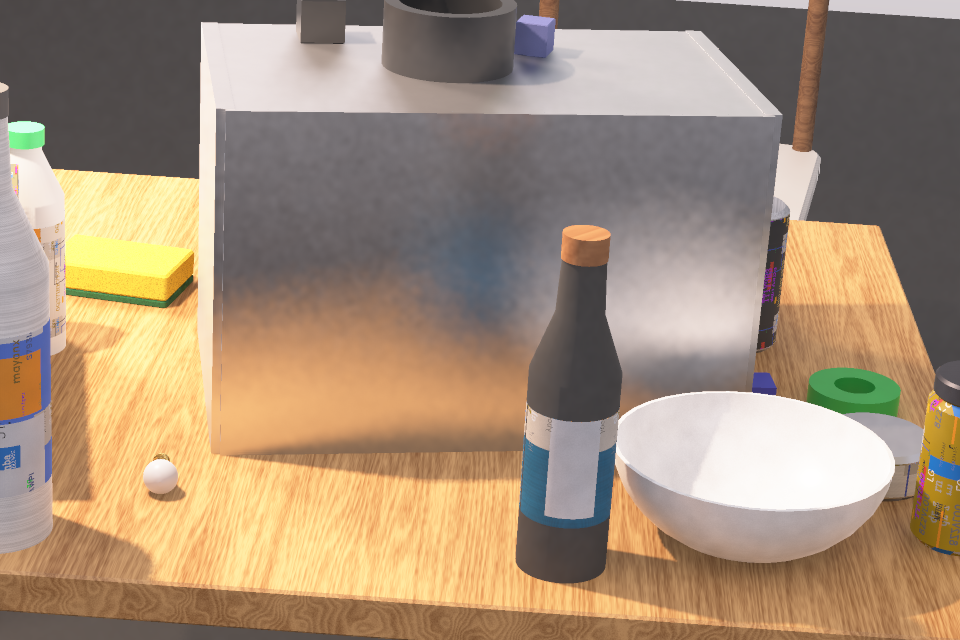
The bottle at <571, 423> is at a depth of 5 feet.
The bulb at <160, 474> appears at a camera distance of 5 feet.
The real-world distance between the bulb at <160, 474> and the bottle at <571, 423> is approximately 1 foot.
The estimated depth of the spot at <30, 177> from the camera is 6 feet.
